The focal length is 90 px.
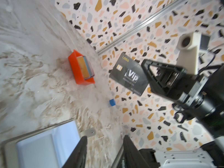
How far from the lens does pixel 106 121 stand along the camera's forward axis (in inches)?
18.44

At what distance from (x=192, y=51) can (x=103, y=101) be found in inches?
16.52

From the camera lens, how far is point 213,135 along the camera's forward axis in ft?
0.787

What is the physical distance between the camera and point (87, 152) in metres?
0.264

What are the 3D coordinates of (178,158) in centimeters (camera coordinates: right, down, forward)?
(25.9, 26.9, 37.7)

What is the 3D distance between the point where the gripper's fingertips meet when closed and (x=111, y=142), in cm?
38.9

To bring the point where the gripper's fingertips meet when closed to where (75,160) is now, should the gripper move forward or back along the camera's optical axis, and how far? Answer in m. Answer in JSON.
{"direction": "back", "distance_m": 0.030}

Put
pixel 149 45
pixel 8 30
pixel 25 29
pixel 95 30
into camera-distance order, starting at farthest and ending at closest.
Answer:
1. pixel 149 45
2. pixel 95 30
3. pixel 25 29
4. pixel 8 30

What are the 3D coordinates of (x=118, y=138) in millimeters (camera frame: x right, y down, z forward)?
(32, 283, 514)

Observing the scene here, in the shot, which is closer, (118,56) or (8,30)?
(8,30)

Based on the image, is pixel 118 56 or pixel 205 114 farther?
pixel 118 56

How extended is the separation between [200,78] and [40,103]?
321 millimetres

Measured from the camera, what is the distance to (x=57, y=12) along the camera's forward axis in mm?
451

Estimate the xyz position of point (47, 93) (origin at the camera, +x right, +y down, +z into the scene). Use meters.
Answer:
(-0.160, 0.021, 0.221)

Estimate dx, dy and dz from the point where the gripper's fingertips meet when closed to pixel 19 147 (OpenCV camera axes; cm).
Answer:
(-13.6, 3.7, 4.0)

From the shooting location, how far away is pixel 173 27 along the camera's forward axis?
0.775 m

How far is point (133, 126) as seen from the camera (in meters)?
0.752

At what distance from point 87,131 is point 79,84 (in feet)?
0.560

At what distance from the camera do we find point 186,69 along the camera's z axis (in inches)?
8.16

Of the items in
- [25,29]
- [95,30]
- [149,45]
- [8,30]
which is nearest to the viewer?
[8,30]

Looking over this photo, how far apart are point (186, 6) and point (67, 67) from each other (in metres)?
0.941

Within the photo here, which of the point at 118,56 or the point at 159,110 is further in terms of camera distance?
the point at 118,56

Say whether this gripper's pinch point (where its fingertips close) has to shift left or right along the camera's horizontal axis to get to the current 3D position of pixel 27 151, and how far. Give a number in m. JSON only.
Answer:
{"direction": "left", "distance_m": 0.131}

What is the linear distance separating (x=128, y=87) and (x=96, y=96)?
29.7cm

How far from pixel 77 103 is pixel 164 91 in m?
0.256

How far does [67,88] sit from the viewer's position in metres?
0.297

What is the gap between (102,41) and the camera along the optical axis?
82.4 cm
